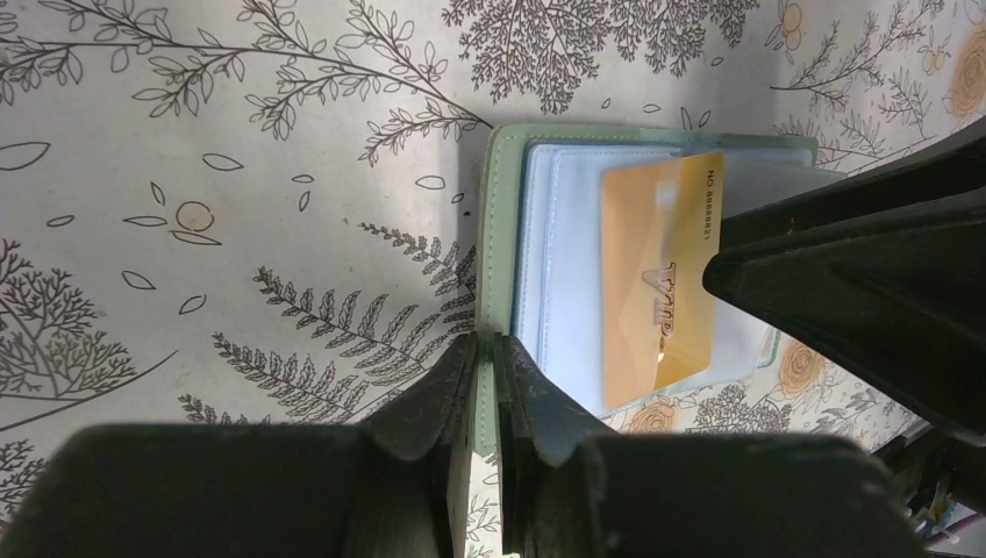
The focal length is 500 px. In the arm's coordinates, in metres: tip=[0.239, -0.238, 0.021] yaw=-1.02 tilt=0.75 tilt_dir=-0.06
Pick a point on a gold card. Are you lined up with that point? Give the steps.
Gold card: pixel (662, 197)
Where the gripper would land if lowered vertically: (483, 343)
Offset right in the image ≈ 0.062 m
Offset up in the image ≈ 0.042 m
Image right, in the arm's axes = (cos(yaw), sin(yaw)) = (cos(-1.02), sin(-1.02)) = (0.523, -0.852)
Image up, in the arm's axes = (-sin(yaw), cos(yaw)) = (0.852, 0.523)
Move = offset right × image right + offset up × image up = 0.062 × (0.523, -0.852) + 0.042 × (0.852, 0.523) = (0.068, -0.031) m
Goal = tip + move = (0.239, -0.238) + (0.068, -0.031) = (0.307, -0.269) m
Distance to move = √(0.068² + (-0.031)²) = 0.075 m
Lined up (within 0.02 m)? 0.075 ≥ 0.02, so no
